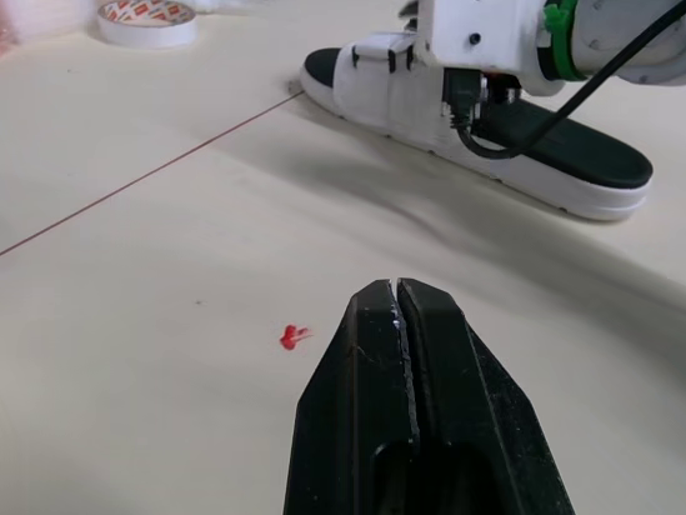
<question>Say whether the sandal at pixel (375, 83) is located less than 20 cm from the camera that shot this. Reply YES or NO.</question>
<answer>NO.</answer>
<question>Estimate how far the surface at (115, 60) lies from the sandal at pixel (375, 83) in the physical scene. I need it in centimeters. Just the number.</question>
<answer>21.8</answer>
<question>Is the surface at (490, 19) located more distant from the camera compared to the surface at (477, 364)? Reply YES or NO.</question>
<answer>YES.</answer>
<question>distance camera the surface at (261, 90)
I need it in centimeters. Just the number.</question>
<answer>37.3</answer>
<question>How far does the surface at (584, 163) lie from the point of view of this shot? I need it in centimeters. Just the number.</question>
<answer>29.7</answer>
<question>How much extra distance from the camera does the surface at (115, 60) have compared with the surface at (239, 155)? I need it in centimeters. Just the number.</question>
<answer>9.4</answer>
